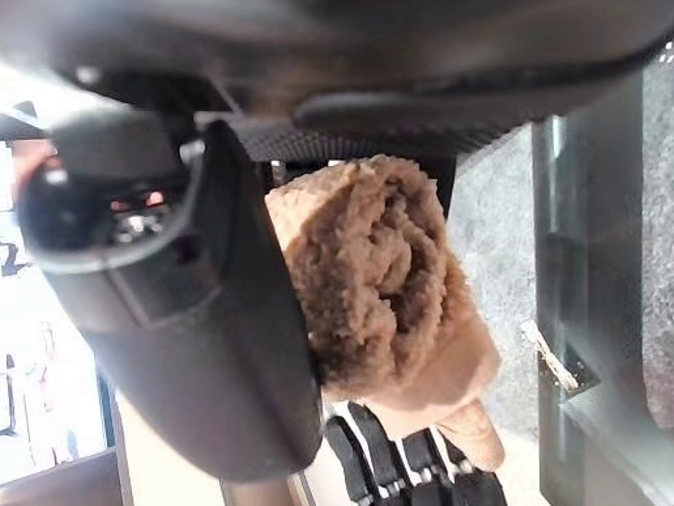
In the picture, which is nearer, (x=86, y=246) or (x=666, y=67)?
(x=86, y=246)

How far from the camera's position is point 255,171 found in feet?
0.22

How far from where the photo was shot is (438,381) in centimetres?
11.2

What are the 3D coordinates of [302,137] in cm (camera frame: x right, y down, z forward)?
(-0.8, -2.5, 8.8)

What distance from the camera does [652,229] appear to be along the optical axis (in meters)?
0.27

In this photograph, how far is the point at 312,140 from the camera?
89 millimetres

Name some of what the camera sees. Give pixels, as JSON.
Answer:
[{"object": "cloth", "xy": [374, 284]}]

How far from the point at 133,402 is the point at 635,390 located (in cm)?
35.5

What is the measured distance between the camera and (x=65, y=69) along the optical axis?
0.05m

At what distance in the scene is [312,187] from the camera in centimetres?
9.3

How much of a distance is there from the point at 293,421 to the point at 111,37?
0.234ft

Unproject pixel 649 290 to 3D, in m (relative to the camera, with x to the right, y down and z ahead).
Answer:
(0.217, 0.027, 0.278)

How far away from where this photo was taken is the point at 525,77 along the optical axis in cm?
5.8

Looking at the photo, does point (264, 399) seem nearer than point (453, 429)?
Yes

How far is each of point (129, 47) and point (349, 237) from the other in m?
0.05

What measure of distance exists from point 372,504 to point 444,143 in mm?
181

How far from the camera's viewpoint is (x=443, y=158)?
0.353 ft

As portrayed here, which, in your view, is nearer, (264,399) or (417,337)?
(264,399)
